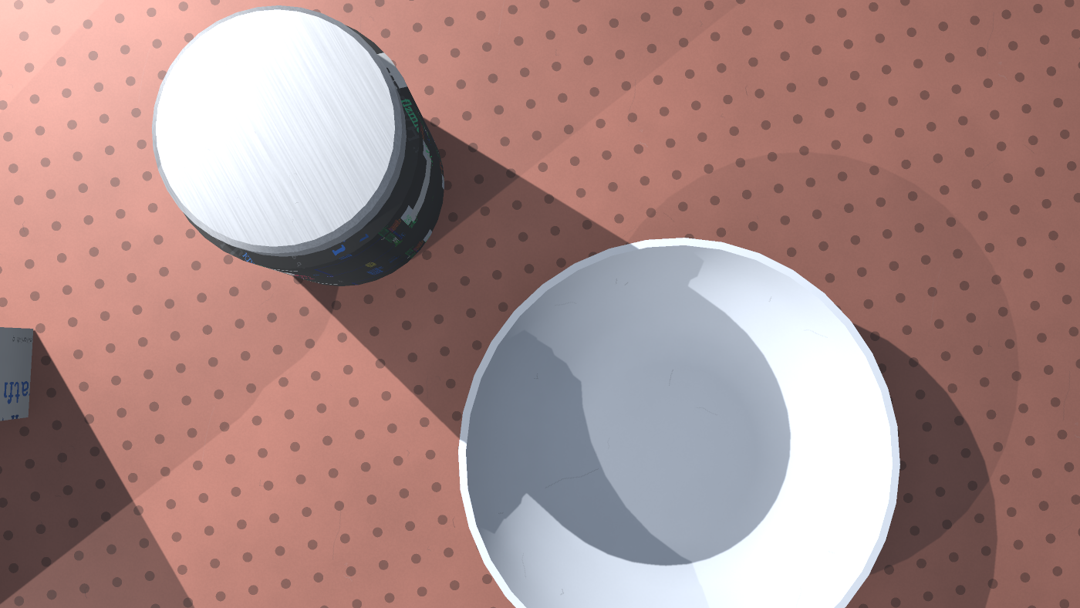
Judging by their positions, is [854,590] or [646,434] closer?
[854,590]

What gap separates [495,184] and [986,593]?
271mm

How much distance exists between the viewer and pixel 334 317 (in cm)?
45.2

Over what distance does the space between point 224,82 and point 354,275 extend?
0.098 meters

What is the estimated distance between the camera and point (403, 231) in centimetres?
38.6

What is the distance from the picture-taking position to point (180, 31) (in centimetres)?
45.7

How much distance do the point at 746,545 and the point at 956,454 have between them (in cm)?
9.9

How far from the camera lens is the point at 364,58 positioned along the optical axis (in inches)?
13.19

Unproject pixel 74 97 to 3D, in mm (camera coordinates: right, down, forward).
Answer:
(-201, -89, 456)

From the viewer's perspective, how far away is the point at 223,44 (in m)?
0.335

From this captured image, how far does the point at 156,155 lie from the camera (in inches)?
13.18

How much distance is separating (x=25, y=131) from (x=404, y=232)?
0.190m

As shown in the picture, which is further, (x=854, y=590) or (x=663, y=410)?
(x=663, y=410)

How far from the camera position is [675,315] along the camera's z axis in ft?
1.456

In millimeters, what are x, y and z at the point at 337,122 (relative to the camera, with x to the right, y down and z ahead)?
(-64, -57, 334)

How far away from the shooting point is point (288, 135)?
334 mm

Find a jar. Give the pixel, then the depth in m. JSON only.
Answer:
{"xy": [298, 147], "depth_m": 0.334}
